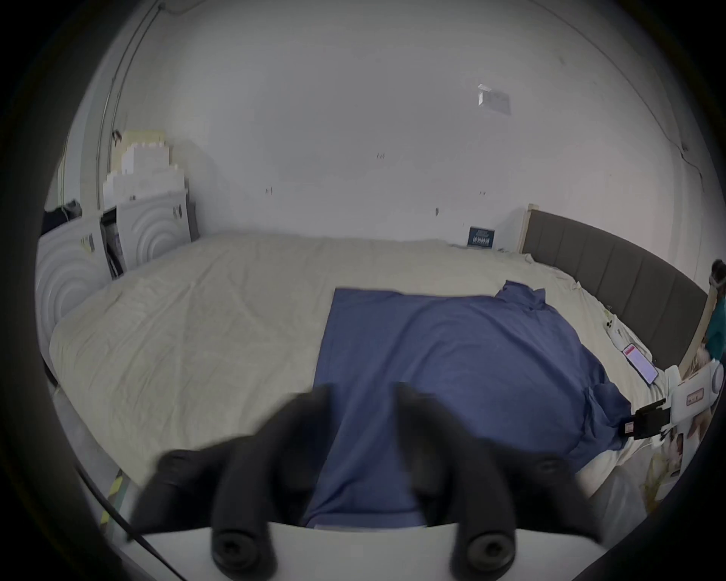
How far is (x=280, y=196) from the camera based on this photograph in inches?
43.93

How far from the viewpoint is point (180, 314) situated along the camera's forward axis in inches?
15.17

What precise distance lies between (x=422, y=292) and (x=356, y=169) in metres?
0.840

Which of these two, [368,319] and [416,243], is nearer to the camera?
[368,319]

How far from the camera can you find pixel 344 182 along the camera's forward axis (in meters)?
1.074

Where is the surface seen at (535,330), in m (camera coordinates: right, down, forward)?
(0.414, 0.093, 0.404)

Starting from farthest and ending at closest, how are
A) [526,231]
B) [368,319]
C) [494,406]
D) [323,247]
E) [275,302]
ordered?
[526,231] > [323,247] > [275,302] > [368,319] > [494,406]

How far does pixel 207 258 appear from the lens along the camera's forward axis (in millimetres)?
715

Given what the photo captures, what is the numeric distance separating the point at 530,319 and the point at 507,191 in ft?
3.273

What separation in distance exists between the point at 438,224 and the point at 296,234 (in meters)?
0.837

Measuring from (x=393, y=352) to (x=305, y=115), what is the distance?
1.264 metres

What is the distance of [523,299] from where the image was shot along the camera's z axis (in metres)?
0.503

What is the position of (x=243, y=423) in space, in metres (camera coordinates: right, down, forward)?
(-0.154, 0.169, 0.212)

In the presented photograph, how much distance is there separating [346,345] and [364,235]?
93.7 cm

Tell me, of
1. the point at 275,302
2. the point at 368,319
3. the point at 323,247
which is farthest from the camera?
the point at 323,247

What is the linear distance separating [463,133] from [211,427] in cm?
148.3

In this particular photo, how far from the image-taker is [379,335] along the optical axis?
39.2cm

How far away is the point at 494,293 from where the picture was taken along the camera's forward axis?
570 mm

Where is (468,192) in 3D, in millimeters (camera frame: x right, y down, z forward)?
(599, -567, 1056)

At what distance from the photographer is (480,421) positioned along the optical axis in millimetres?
233

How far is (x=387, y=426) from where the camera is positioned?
234 millimetres

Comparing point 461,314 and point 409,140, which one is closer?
point 461,314

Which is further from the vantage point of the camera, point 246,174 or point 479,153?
point 246,174
